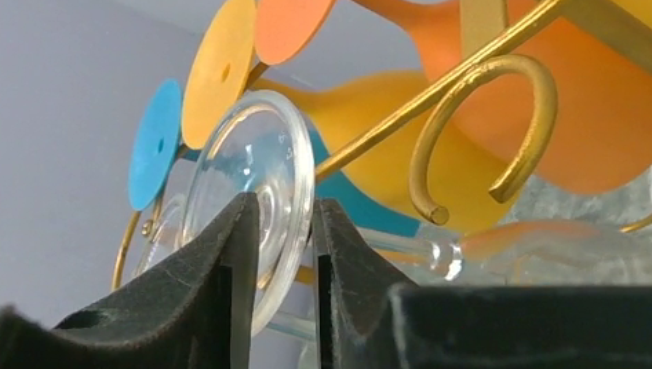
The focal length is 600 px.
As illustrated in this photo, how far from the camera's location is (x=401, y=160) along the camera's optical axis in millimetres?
292

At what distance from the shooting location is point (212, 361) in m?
0.084

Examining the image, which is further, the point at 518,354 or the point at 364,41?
the point at 364,41

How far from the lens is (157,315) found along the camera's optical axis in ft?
0.254

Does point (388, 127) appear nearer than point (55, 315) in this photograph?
Yes

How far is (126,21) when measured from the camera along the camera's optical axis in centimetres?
74.8

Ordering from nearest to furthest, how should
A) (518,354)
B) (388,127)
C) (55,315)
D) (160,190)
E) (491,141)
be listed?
(518,354) < (388,127) < (491,141) < (160,190) < (55,315)

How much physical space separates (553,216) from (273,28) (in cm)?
36.6

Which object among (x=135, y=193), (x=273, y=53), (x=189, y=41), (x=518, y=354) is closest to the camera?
(x=518, y=354)

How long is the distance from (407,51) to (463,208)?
443 millimetres

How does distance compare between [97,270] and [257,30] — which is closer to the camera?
[257,30]

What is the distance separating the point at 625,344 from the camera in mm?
34

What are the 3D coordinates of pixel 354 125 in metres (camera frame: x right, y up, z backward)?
(0.014, 0.028, -0.288)

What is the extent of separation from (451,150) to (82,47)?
0.577m

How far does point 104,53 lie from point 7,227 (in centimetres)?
23.7

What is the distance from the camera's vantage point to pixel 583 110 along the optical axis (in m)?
0.237

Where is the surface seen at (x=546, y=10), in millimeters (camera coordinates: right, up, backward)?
(40, 32, -107)

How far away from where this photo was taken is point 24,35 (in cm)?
68.2

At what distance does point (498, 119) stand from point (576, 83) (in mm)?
33

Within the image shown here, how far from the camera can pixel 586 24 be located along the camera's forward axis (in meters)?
0.155

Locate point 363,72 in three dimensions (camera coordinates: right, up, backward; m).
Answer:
(0.049, 0.150, -0.792)

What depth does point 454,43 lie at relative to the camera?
232 millimetres

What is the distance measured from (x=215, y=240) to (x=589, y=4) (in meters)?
0.111
